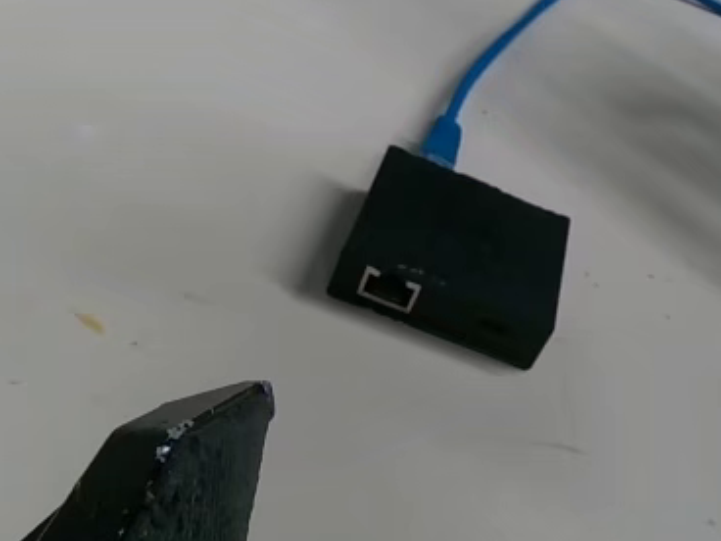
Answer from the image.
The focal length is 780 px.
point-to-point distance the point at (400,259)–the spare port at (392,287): 0.3in.
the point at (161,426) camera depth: 3.1in.
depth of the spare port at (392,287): 7.3in.
